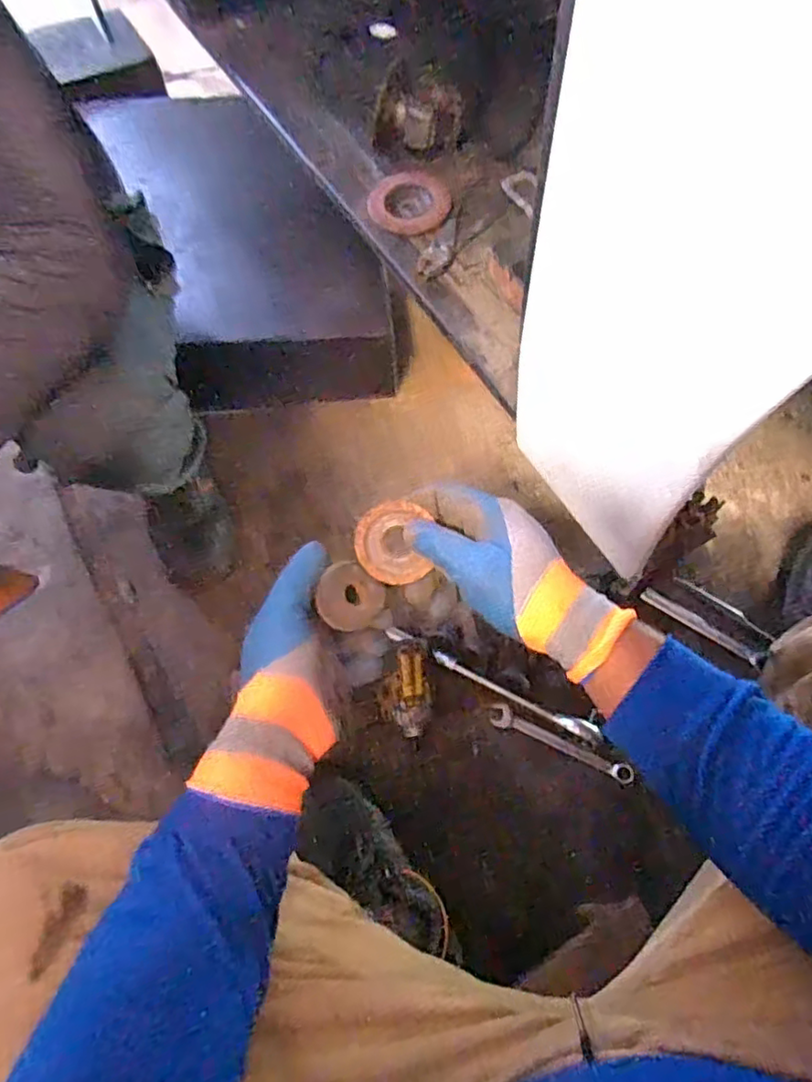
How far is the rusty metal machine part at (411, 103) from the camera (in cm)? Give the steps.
Edges: (429, 65), (429, 158)
Real size ≈ 10.8 cm
Apparent size = 158 - 65 = 93 px
Focal length ≈ 620 px
Distance from the camera = focal length * real size / apparent size = 620 * 10.8 / 93 = 72.0 cm
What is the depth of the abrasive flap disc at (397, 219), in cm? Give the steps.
Edges: (366, 204), (452, 204)
Real size ≈ 9.8 cm
Apparent size = 452 - 366 = 86 px
Distance from the camera = focal length * real size / apparent size = 620 * 9.8 / 86 = 70.7 cm
